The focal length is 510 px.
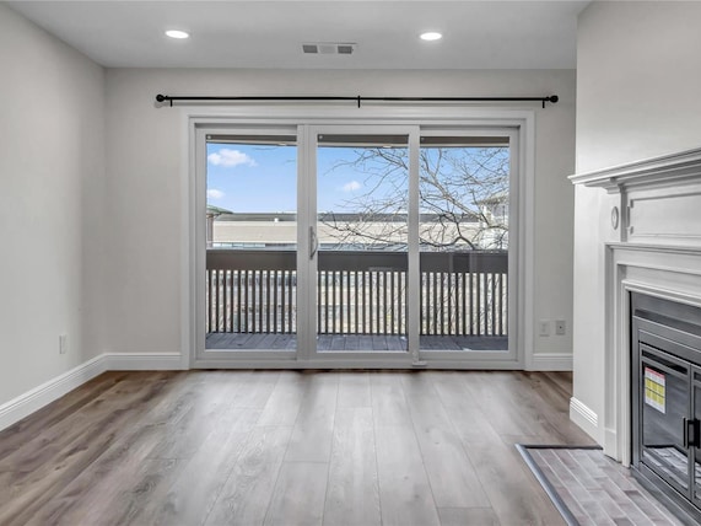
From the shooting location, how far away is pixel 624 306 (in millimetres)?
2463

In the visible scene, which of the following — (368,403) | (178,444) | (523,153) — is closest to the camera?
(178,444)

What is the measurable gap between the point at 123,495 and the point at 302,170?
2796 mm

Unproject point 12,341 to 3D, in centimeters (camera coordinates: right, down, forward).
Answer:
(-202, 47, 313)

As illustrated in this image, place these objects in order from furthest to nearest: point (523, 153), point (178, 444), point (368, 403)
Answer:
point (523, 153) > point (368, 403) > point (178, 444)

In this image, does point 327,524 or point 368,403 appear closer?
point 327,524

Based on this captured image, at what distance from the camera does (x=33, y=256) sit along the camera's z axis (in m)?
3.31

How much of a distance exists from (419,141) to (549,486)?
286cm

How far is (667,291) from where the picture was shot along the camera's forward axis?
2092 millimetres

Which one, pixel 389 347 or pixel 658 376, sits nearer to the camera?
pixel 658 376

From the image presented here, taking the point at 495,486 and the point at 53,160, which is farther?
the point at 53,160

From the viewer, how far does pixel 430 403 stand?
3388 millimetres

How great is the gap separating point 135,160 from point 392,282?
2.34 metres

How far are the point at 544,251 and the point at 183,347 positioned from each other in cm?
309

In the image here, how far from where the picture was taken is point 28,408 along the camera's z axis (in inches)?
128

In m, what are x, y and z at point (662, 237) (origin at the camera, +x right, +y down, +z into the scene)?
(1.31, -0.11, 2.13)

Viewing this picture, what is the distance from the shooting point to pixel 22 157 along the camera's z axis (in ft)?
10.6

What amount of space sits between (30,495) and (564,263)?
3.82m

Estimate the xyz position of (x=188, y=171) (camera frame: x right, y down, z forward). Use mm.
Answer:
(-1323, -748, 4230)

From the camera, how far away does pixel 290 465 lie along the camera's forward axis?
8.11 feet

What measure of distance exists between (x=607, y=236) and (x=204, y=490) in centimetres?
227

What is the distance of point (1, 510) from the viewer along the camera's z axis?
2.09m

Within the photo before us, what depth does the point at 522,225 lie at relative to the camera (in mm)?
4234
